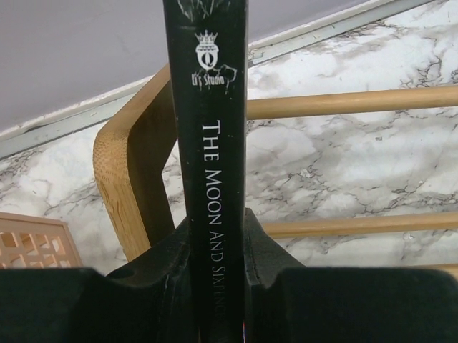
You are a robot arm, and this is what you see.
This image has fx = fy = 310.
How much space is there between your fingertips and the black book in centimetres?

Approx. 10.1 centimeters

